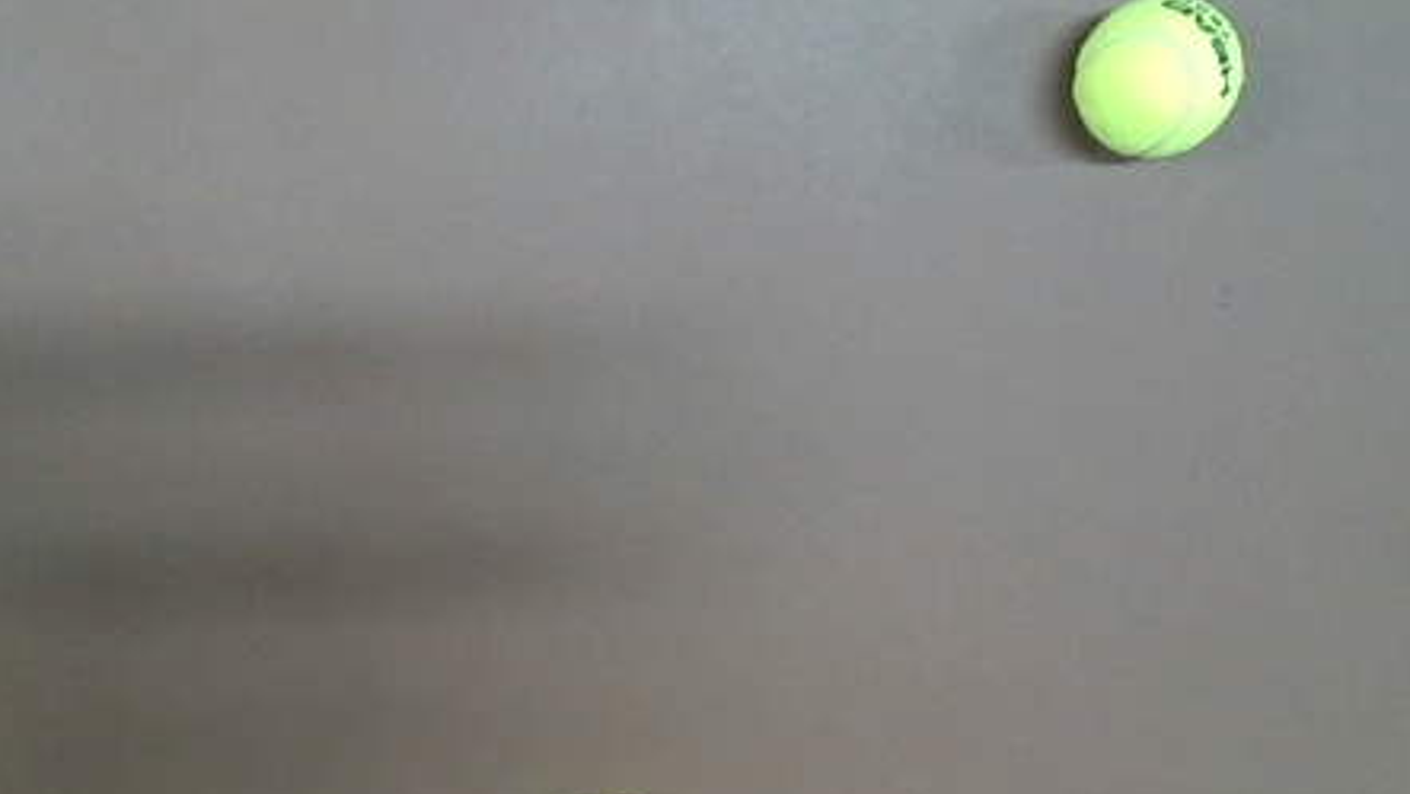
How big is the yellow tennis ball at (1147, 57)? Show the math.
True size: about 6.6 cm
Opposite edges: (1115, 10), (1202, 140)
Apparent size = sqrt((1202 - 1115)^2 + (140 - 10)^2) = 156 px
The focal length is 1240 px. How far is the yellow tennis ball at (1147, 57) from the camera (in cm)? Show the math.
Depth = focal length * true size / apparent size = 1240 * 6.6 / 156 = 52.5 cm
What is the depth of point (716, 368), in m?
0.592
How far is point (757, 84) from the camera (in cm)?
55.8
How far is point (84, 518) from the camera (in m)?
0.612
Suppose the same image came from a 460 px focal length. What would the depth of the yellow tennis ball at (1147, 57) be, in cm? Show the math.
Depth = focal length * true size / apparent size = 460 * 6.6 / 156 = 19.5 cm
